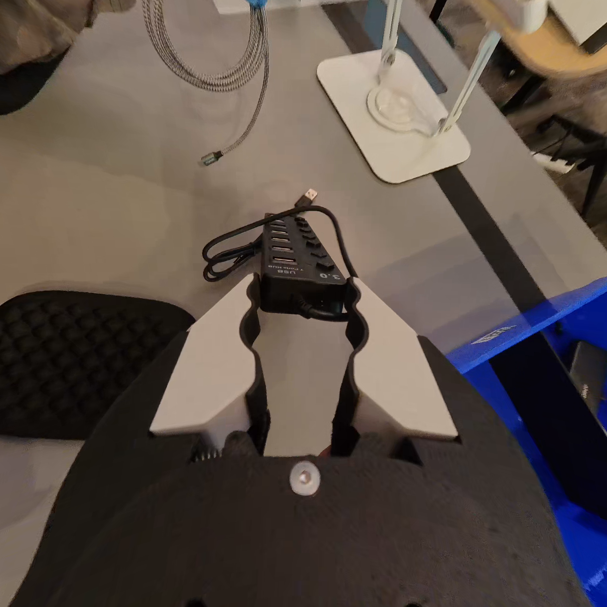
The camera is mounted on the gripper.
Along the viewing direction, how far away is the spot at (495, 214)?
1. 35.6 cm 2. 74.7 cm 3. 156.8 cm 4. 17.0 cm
1.
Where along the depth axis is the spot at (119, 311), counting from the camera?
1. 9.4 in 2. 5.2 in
1.
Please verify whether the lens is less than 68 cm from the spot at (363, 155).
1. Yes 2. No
1.
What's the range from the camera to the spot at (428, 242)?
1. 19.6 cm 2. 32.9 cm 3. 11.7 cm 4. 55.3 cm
2.
